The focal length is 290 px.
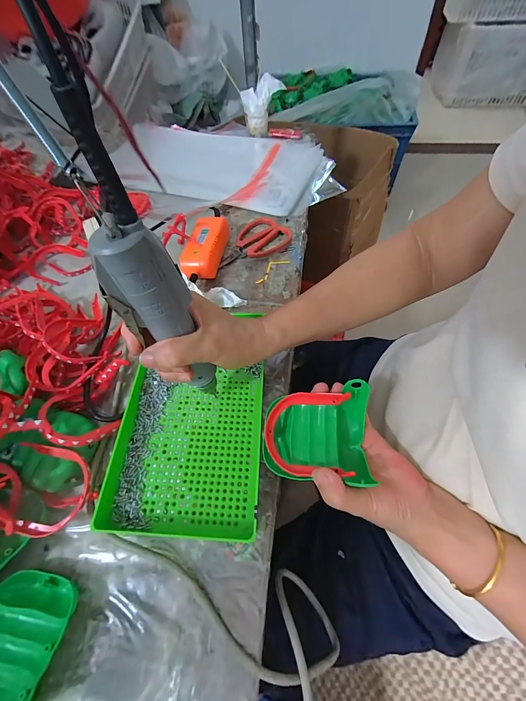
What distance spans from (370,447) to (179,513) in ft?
0.660

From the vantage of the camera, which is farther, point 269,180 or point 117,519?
point 269,180

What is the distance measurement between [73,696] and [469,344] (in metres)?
0.425

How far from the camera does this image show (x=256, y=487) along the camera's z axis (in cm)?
29.9

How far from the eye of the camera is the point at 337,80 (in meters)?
1.774

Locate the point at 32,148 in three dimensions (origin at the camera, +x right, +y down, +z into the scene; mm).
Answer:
(-628, -550, 797)

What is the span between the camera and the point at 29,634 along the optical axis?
23.6 centimetres

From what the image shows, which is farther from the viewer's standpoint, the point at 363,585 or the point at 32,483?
the point at 363,585

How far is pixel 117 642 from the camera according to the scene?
0.244 metres

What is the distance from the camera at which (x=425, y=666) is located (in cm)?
38.9

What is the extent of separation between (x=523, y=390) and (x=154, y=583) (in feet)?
1.098

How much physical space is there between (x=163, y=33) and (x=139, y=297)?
9.081 feet

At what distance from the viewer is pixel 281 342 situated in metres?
0.282

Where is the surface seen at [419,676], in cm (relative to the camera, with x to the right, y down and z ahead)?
(20.8, 43.3, 38.8)

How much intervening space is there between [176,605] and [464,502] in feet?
0.907

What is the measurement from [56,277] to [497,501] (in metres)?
0.645

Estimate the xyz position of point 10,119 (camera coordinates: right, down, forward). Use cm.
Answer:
(-106.2, -97.2, 122.8)

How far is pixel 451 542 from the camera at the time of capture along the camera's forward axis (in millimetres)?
250

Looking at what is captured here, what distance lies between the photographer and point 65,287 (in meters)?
0.486

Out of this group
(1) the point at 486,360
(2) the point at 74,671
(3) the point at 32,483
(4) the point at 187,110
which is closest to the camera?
(1) the point at 486,360

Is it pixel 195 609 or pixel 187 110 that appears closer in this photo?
pixel 195 609

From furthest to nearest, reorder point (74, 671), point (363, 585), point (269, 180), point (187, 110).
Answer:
point (187, 110), point (269, 180), point (363, 585), point (74, 671)

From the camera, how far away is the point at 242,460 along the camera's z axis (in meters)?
0.310
